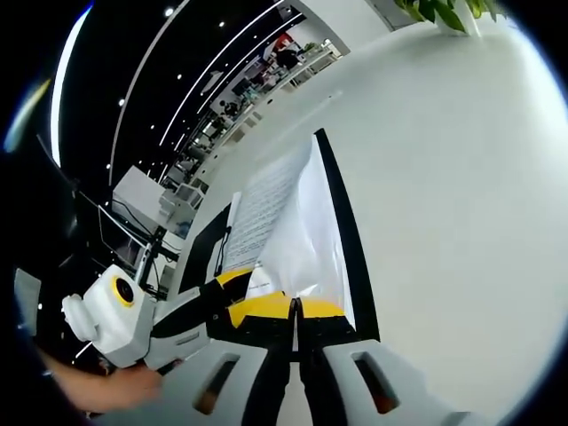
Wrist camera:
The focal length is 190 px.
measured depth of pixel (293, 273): 15 cm
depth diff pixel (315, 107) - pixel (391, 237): 28 cm
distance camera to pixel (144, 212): 334 cm
